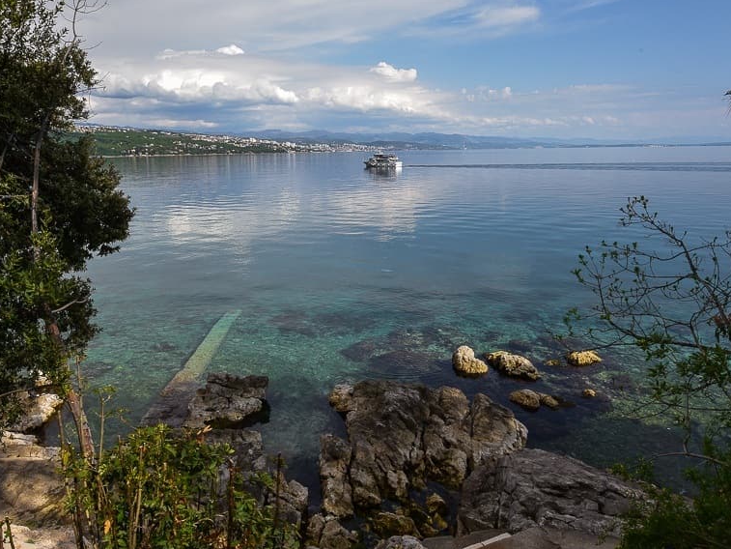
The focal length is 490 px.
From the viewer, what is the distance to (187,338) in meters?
36.8

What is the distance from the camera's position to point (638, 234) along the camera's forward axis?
6820cm

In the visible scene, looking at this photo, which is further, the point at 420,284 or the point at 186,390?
the point at 420,284

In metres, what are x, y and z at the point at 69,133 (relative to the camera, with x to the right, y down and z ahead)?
(-10.01, -4.76, 16.41)

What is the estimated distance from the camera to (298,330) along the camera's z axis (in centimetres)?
3812

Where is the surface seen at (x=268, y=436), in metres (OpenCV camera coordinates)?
(-4.68, 7.83, 23.89)

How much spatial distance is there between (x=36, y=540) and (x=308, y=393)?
15199mm

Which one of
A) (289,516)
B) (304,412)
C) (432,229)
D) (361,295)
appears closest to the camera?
(289,516)

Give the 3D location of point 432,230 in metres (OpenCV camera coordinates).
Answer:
(10.86, -7.19, 78.80)

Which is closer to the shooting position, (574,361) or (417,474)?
(417,474)

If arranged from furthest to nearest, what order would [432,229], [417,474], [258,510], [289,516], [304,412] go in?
1. [432,229]
2. [304,412]
3. [417,474]
4. [289,516]
5. [258,510]

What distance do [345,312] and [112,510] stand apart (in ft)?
116

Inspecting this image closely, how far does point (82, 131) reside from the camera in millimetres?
19244

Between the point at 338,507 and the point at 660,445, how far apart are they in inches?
591

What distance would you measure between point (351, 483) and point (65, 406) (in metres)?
17.7

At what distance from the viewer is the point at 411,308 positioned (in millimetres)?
42057

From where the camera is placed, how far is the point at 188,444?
6961 mm

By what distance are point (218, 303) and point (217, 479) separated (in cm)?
3964

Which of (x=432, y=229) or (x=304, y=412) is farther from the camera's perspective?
(x=432, y=229)

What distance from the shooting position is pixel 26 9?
12.9 meters

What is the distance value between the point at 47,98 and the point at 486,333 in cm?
2991

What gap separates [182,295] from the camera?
47080mm

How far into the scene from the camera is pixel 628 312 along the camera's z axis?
859 centimetres
